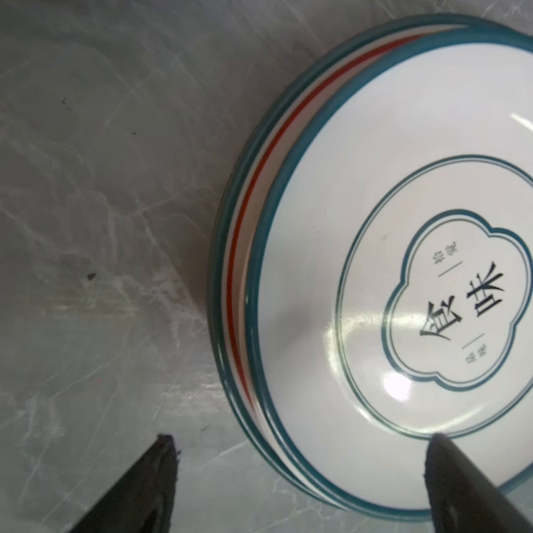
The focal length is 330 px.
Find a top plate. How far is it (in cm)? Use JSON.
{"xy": [446, 255], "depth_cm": 13.8}
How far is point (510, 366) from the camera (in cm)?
15.7
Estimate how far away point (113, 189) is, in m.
0.129
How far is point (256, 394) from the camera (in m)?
0.113
